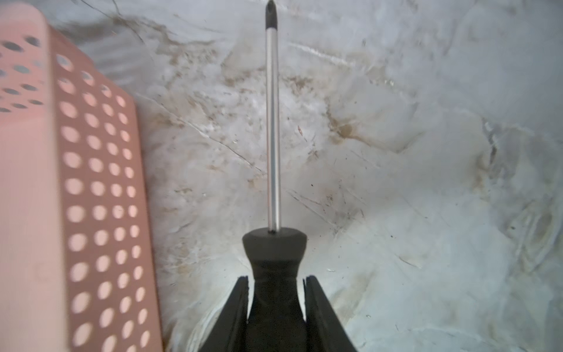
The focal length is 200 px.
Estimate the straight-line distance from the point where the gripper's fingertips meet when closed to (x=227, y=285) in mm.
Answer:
95

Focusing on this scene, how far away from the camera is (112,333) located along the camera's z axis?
119 millimetres

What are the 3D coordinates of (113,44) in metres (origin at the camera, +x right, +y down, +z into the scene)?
(-0.166, -0.122, 0.200)

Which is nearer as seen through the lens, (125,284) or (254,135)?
(125,284)

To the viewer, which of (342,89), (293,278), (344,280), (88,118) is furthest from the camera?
(342,89)

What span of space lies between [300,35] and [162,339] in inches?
11.28

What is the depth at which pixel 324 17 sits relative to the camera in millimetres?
198

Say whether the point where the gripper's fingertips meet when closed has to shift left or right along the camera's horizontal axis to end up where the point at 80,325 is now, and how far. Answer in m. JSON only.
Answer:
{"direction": "left", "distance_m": 0.101}

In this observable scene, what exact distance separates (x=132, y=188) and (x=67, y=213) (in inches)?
2.25

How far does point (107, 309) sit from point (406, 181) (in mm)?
236

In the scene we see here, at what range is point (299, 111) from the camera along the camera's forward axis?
18.7 cm

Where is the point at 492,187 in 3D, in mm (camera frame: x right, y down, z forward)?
(191, 12, 174)

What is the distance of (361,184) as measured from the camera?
17.8 centimetres

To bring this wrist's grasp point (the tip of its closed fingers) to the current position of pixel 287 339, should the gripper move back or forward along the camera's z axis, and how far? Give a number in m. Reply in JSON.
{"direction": "back", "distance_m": 0.029}

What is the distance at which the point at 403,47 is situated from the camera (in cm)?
19.2

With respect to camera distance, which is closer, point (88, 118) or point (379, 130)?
point (88, 118)

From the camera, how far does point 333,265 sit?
17.0 centimetres

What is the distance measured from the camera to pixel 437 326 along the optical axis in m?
0.16

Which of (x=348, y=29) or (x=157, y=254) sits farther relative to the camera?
(x=348, y=29)

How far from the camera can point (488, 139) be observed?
0.18 metres

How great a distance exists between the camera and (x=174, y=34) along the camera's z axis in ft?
0.66

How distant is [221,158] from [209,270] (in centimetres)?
9.2

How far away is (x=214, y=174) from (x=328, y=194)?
0.345 feet

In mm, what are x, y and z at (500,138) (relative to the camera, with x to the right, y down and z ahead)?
(204, -30, 180)

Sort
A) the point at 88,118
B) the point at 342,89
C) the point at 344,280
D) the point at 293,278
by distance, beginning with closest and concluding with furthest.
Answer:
the point at 293,278, the point at 88,118, the point at 344,280, the point at 342,89

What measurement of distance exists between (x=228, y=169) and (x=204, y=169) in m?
0.02

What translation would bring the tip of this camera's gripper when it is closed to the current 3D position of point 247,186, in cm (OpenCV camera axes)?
(-2.7, -3.9, 8.6)
